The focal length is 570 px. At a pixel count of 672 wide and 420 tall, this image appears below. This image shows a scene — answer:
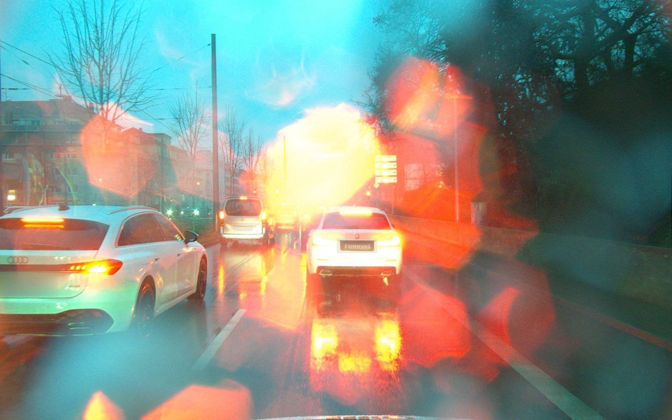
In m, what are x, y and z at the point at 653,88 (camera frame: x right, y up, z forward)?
(5.28, 1.90, 9.55)

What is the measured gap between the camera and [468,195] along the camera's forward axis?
25012mm

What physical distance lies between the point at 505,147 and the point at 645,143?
7388mm

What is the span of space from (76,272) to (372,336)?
586 centimetres

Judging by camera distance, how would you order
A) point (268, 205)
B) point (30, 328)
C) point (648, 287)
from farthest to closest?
1. point (268, 205)
2. point (648, 287)
3. point (30, 328)

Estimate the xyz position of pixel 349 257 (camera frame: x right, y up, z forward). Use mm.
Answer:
(137, -852, 9992)

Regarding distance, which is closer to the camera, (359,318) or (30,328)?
(30,328)

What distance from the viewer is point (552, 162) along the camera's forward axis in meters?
16.9

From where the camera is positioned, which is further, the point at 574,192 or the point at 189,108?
the point at 189,108

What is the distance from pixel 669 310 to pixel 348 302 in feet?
16.0

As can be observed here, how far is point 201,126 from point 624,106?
63.4ft

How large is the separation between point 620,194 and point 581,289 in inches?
120

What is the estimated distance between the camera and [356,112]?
1833 inches

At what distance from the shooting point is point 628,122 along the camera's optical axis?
419 inches

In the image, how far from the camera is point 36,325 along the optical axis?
497cm

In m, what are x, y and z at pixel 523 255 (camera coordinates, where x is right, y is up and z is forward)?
(4.43, -1.14, 13.76)

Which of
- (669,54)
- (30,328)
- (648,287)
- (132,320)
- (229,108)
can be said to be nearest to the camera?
(30,328)

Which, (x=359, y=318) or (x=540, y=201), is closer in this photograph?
(x=359, y=318)

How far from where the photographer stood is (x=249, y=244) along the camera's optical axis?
65.9 ft

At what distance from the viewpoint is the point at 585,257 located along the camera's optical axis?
10514 millimetres

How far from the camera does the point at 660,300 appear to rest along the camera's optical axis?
8.12 meters

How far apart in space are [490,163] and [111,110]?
38.0 ft

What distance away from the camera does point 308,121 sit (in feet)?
153
